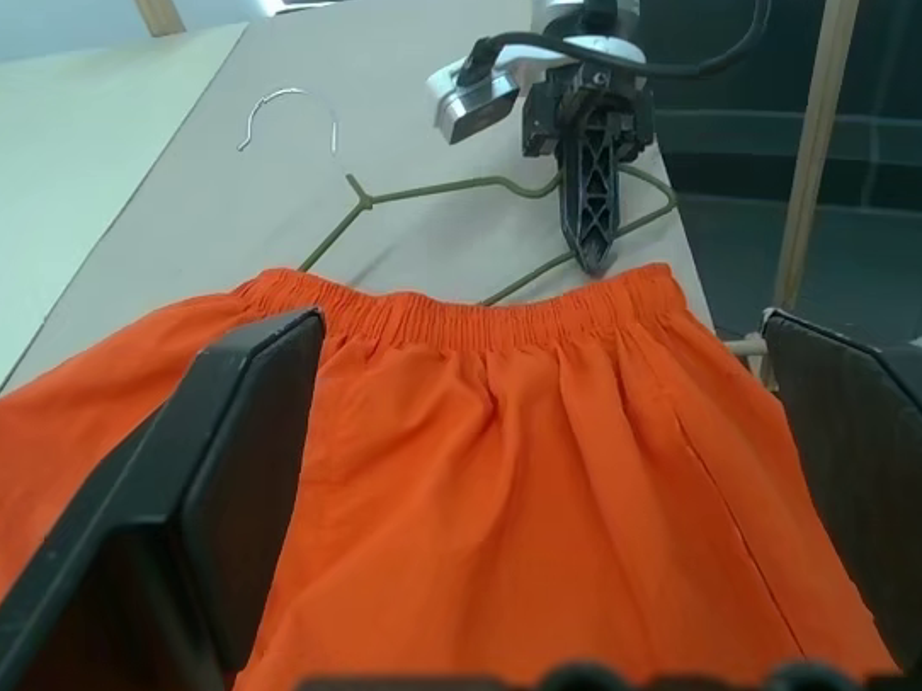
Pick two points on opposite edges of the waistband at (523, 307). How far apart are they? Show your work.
Physical size ≈ 21.4 cm
Edge pixels: (252, 311), (684, 305)
Size in pixels = √((684 - 252)² + (311 - 305)²) = 432 px
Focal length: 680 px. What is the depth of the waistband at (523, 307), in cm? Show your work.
Distance from the camera = focal length × physical size / size in pixels = 680 × 21.4 / 432 = 33.7 cm
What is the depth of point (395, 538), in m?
0.241
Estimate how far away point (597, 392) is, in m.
0.278
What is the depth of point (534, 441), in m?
0.269
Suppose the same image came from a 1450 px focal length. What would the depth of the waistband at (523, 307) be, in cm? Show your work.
Distance from the camera = focal length × physical size / size in pixels = 1450 × 21.4 / 432 = 71.8 cm
